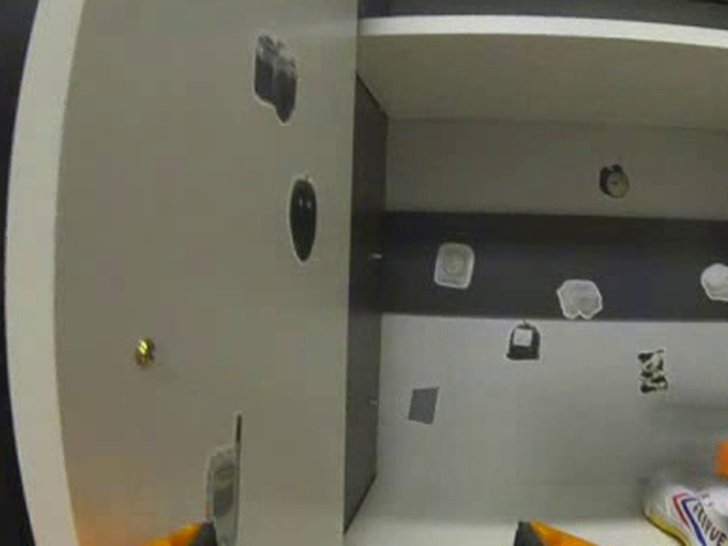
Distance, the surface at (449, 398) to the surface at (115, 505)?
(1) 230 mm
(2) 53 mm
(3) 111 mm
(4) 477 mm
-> 4
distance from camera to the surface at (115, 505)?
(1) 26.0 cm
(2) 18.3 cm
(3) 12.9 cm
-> 3
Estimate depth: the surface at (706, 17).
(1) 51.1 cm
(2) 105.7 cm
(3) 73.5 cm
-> 1
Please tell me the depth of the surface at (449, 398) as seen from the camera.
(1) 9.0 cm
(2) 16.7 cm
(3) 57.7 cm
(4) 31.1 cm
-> 3
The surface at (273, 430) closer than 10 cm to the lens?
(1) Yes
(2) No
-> 2
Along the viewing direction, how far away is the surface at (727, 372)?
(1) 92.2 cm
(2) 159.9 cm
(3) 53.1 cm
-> 3
